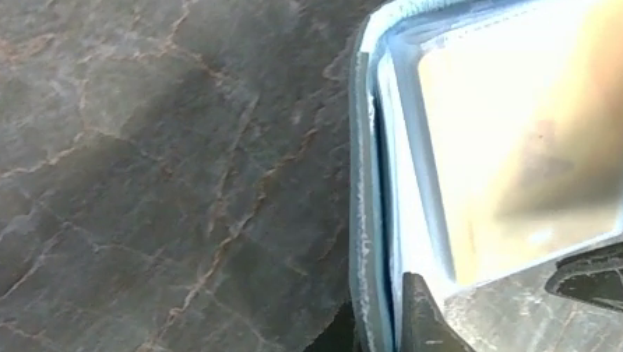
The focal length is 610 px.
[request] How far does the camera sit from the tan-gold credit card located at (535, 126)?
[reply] 143 mm
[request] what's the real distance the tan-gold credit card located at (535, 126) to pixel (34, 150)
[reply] 110 mm
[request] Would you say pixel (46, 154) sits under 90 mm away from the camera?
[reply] nope
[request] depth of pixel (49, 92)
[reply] 128 mm
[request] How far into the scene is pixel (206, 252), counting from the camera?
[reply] 148 mm
